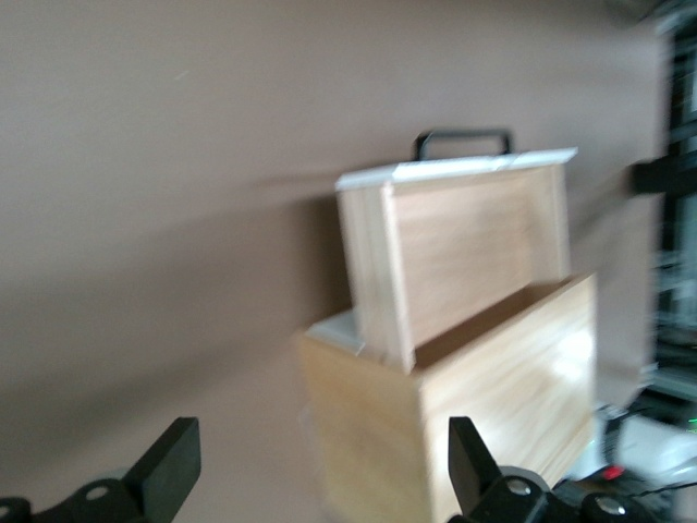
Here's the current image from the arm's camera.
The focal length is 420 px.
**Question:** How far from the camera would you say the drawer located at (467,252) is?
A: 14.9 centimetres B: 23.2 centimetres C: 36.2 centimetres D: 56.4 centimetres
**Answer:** D: 56.4 centimetres

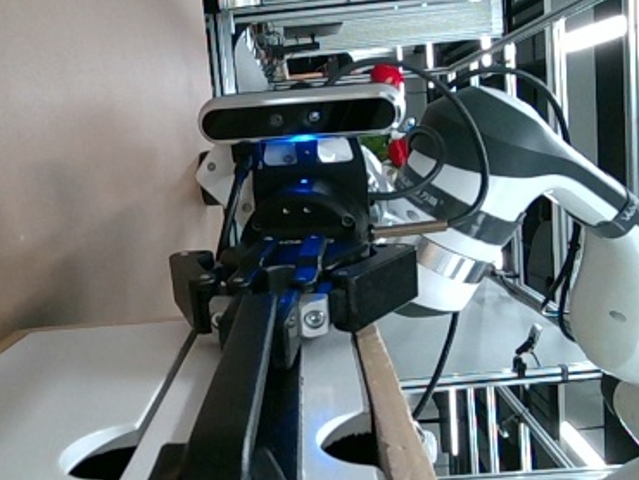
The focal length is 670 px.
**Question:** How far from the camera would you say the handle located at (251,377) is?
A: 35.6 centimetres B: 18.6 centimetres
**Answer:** B: 18.6 centimetres

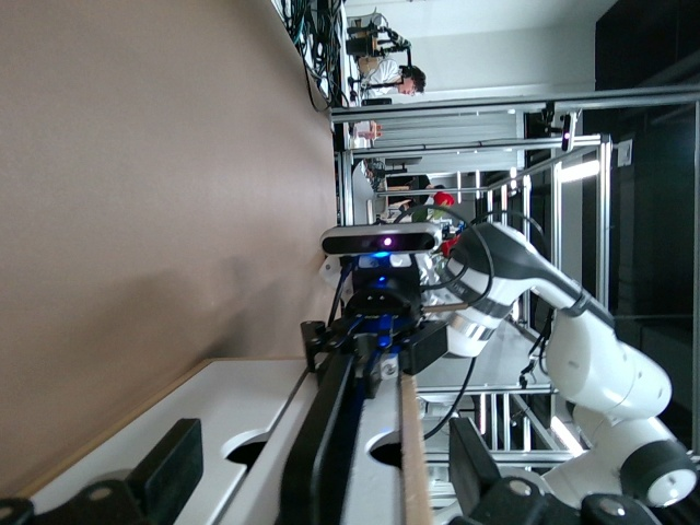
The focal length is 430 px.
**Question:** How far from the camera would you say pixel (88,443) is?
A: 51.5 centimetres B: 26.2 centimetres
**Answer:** B: 26.2 centimetres

